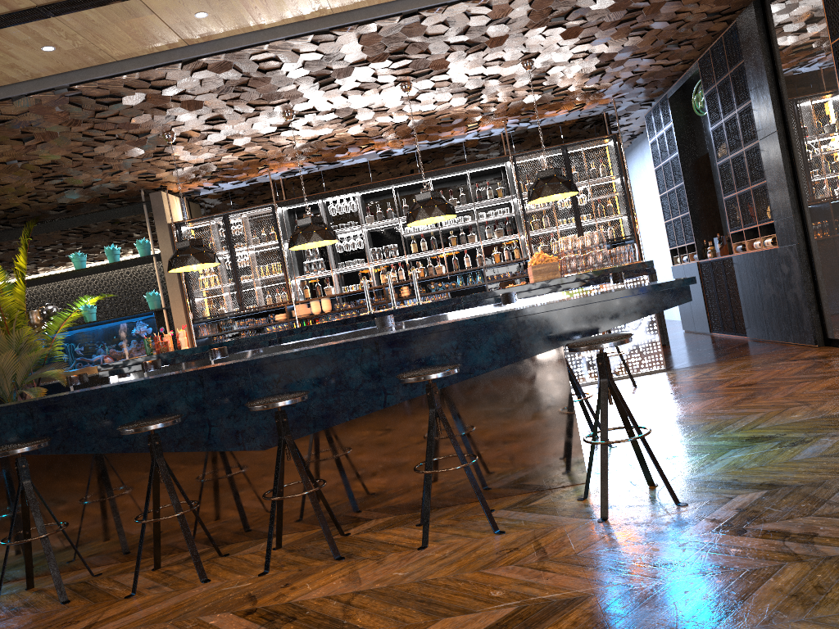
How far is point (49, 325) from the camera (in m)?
11.170
